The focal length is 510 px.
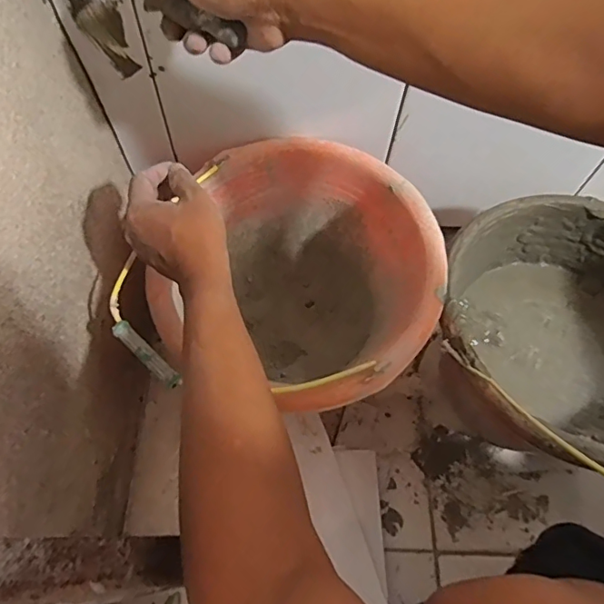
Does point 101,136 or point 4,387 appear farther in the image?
point 101,136

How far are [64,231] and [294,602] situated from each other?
364 mm

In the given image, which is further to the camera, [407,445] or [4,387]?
[407,445]

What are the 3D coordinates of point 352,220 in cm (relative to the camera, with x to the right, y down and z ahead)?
(6.1, -10.1, 62.2)

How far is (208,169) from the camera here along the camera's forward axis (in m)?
0.530

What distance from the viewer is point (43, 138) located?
1.370 ft

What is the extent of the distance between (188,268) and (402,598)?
0.429 metres

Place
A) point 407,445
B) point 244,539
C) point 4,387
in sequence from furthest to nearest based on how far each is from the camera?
point 407,445 > point 4,387 > point 244,539

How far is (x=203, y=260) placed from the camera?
39.1 cm

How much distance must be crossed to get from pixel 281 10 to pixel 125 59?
23.9 cm

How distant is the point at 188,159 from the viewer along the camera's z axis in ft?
1.962

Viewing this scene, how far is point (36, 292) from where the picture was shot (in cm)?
41.7

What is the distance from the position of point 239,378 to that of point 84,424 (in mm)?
267

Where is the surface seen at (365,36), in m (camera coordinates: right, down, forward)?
(0.036, -0.150, 0.282)

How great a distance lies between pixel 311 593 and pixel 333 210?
0.452 metres

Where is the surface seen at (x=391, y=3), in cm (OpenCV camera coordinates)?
(4.8, -15.9, 26.5)

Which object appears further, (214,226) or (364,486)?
(364,486)

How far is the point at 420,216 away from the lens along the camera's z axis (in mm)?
523

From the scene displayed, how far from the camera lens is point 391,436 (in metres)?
0.639

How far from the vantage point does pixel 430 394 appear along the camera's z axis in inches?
25.83

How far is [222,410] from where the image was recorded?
31.2 cm

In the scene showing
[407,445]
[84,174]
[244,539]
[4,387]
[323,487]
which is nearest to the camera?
[244,539]

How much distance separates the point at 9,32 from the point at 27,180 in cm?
11.0
